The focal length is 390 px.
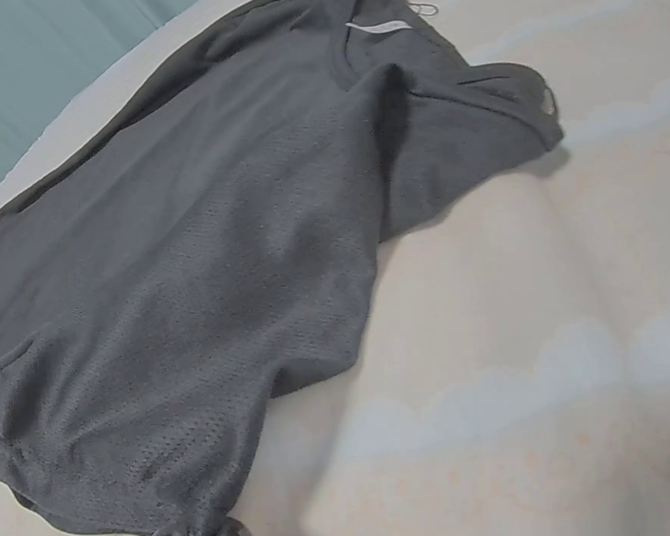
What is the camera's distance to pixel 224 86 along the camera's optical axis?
298 millimetres

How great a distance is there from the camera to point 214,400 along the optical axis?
0.332 ft

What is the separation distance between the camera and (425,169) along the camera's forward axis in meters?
0.134

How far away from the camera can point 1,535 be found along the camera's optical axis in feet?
0.341

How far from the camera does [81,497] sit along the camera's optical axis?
8.9 cm

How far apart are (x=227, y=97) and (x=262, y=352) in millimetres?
232

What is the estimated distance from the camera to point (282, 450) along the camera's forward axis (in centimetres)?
10.0

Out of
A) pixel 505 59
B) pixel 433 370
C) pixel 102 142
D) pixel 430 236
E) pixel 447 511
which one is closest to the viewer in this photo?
pixel 447 511

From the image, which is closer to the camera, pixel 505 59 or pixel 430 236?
pixel 430 236

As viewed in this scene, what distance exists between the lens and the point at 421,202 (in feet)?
0.437

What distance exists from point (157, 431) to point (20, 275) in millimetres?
281

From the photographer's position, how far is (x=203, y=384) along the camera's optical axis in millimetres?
106

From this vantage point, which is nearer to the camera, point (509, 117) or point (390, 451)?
point (390, 451)

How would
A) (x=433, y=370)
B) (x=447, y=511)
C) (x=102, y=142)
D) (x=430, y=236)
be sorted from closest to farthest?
(x=447, y=511) → (x=433, y=370) → (x=430, y=236) → (x=102, y=142)

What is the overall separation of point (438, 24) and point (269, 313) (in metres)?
0.198

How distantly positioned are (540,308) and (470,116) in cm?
6.9

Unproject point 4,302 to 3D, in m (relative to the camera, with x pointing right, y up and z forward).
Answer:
(-0.271, -0.023, 0.250)

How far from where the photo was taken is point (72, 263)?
23.0cm

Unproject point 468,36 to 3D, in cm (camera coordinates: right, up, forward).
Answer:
(7.4, 11.7, 19.7)

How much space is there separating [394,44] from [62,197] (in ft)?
1.164

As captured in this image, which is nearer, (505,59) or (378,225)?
(378,225)

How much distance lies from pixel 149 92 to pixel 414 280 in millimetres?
370

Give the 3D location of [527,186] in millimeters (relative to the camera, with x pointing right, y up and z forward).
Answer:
(61, 25, 125)
